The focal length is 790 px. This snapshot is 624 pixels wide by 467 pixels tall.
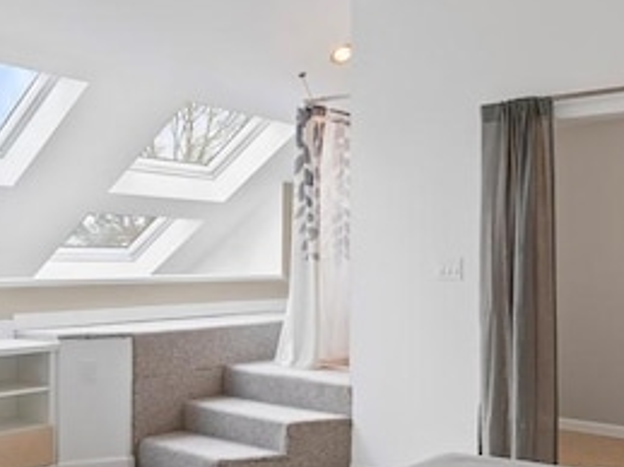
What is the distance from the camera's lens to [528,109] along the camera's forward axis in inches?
144

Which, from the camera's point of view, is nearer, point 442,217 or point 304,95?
point 442,217

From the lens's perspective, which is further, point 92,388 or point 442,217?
point 92,388

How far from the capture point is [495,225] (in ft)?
12.3

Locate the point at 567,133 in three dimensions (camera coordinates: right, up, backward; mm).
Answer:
(1879, 734, -5580)

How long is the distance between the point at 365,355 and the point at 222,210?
2.44 meters

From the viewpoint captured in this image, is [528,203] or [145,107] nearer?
[528,203]

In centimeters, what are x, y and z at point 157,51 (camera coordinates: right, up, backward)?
(-88, 108, -489)

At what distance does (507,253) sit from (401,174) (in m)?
0.83

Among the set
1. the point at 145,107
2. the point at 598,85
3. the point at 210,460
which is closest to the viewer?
the point at 598,85

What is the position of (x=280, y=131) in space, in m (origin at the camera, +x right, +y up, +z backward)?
(-0.21, 0.79, -6.20)

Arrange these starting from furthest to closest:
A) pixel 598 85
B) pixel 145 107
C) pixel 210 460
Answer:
pixel 145 107 → pixel 210 460 → pixel 598 85

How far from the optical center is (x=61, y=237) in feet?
18.4

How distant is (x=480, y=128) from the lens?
393 cm

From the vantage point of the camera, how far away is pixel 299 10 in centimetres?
504

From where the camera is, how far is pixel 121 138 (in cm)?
527

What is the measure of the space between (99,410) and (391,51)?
2.67m

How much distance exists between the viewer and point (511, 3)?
384 cm

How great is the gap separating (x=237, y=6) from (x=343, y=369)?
7.72ft

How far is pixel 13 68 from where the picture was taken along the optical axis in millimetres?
4819

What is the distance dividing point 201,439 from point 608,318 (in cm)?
284

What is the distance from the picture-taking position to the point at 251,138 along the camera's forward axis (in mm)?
6279

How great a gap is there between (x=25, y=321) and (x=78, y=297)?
17.4 inches
